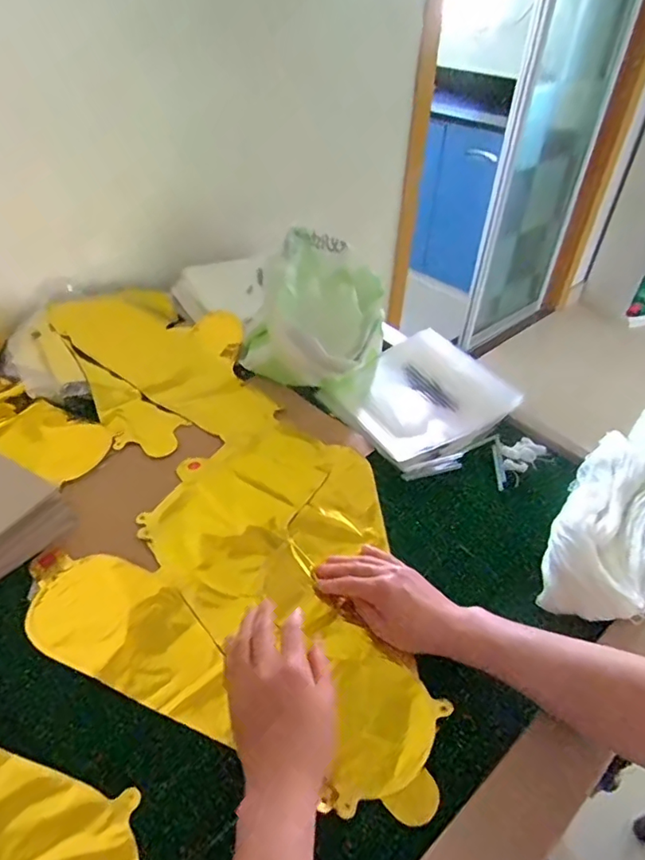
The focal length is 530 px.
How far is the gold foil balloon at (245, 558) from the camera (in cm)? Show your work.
Opposite edges: (34, 570), (438, 795)
Actual span ≈ 47.0 cm
Span in pixels = sqrt((438 - 34)^2 + (795 - 570)^2) = 462 px
Depth = focal length * actual span / span in pixels = 530 * 47.0 / 462 = 53.9 cm
